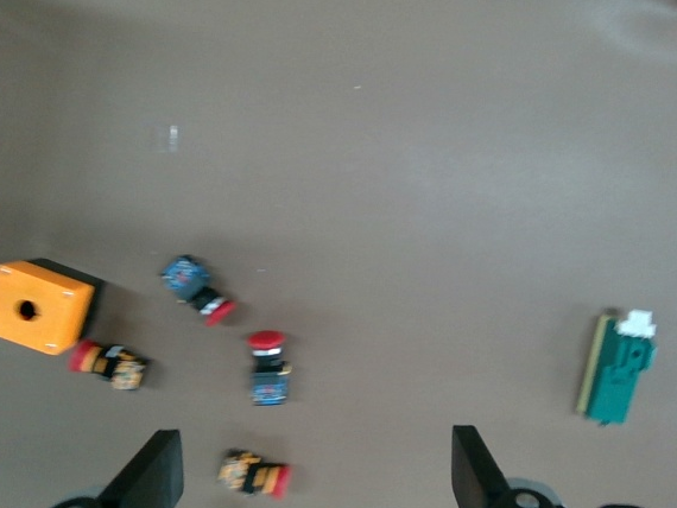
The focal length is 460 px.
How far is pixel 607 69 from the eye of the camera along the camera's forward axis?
49.4 centimetres

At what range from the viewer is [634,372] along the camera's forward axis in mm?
500

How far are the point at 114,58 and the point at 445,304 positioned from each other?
447mm

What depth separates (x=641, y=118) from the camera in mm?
501

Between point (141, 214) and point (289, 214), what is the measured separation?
0.162 metres

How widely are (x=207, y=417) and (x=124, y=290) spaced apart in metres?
0.175

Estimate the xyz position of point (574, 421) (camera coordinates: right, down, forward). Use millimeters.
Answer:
(285, 203, 542)

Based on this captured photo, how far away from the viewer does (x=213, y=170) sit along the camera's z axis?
505mm

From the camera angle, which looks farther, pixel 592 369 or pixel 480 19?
pixel 592 369

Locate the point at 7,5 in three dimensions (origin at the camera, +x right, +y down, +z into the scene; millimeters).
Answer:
(-341, -257, 486)

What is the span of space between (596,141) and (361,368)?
0.367 meters

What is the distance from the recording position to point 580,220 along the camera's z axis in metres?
0.514

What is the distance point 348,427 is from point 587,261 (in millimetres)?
338

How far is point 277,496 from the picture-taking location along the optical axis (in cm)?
52.0

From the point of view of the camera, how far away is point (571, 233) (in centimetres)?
51.6

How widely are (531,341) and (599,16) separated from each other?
36.3cm

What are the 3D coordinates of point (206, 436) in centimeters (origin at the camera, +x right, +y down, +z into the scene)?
(-15.7, 21.6, 54.1)

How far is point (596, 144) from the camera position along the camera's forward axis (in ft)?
1.654

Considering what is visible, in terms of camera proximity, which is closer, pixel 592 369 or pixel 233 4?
pixel 233 4

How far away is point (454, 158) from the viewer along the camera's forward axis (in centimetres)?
50.6
